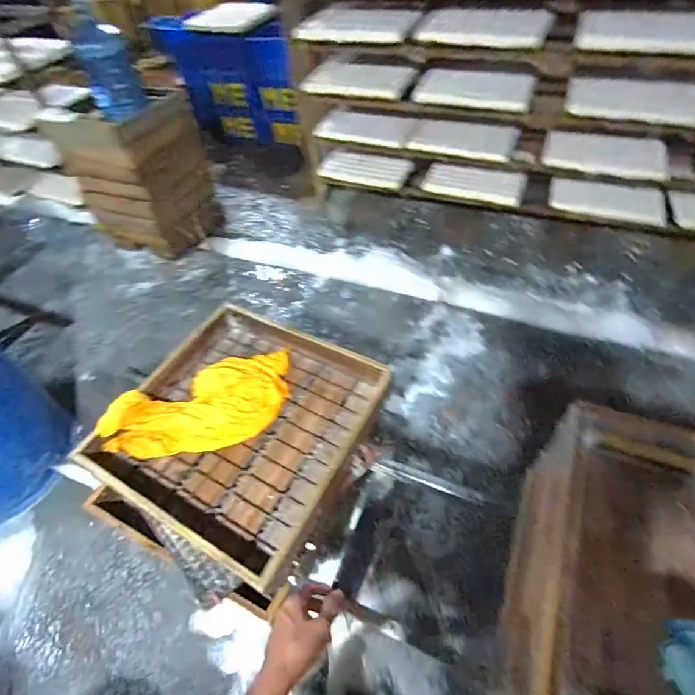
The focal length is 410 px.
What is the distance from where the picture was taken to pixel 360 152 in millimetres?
2355

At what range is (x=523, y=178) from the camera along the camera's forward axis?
215.1 centimetres

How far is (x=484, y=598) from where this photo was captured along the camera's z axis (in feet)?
4.34

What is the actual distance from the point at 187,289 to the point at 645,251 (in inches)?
96.03

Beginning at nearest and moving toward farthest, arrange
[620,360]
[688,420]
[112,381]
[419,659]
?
[419,659]
[688,420]
[620,360]
[112,381]

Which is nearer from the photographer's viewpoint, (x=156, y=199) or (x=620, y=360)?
(x=620, y=360)

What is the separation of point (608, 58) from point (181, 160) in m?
2.15

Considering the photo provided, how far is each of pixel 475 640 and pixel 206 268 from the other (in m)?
2.20

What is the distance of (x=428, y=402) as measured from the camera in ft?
5.98

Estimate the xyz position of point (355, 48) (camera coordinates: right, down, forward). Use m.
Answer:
(0.040, -1.435, 1.972)

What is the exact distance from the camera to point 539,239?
2.28 meters

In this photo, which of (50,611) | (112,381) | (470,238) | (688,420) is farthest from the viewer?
(470,238)

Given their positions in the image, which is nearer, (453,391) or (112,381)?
(453,391)

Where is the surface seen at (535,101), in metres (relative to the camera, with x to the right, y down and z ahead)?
(0.889, -1.163, 1.942)

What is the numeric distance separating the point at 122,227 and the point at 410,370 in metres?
1.89

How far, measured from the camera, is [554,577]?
0.62 metres

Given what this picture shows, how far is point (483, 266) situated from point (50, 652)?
8.087 ft

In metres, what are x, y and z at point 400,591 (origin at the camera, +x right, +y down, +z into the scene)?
(0.176, 0.814, 1.370)

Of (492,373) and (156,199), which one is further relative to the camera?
(156,199)

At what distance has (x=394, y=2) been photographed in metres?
1.71

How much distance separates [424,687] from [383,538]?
42.0cm

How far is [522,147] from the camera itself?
6.705ft

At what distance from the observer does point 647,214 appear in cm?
202.0
